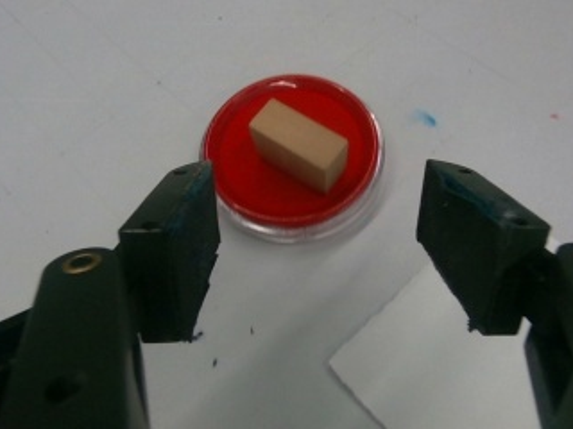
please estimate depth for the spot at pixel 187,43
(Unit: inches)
About 8.6 inches.
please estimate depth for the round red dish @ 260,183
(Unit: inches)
About 6.5 inches.
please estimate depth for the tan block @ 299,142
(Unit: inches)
About 5.6 inches.
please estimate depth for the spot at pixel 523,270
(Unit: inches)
About 3.0 inches.
